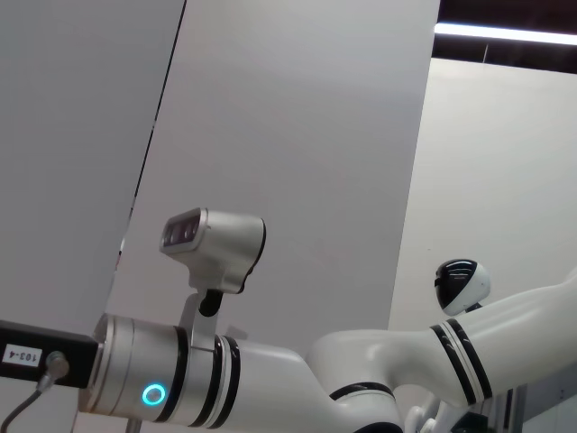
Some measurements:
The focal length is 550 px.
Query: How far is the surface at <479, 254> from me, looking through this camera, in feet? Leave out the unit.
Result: 8.9
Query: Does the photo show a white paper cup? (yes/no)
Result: no
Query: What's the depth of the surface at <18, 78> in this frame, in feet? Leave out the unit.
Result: 1.8
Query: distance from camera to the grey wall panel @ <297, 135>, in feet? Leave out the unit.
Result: 2.7
